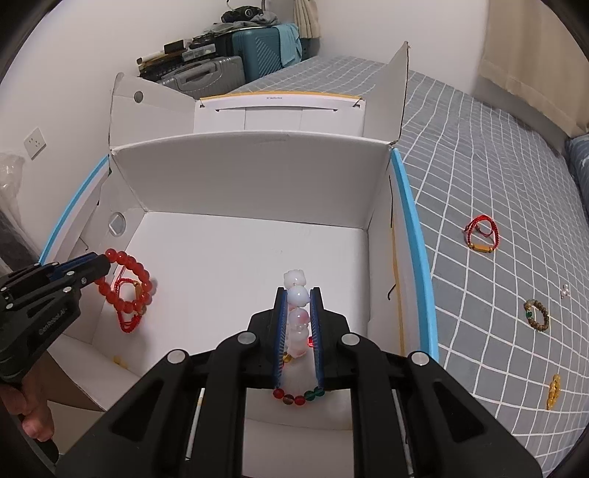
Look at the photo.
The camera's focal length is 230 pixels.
Q1. Can you tell how far the spot at (x=245, y=102) is from the camera? (Unit: centimetres)
A1. 37.6 cm.

Q2. Is distance camera to the spot at (x=131, y=340) smaller than 44 cm? Write 1 for yes and 0 for no.
A2. 1

Q3. Tell me the distance from the viewpoint to the spot at (x=258, y=301). (Unit: centimetres)
A3. 22.0 cm.

Q4. i need the depth for the spot at (x=156, y=161)
(Unit: centimetres)
A4. 21.7 cm.

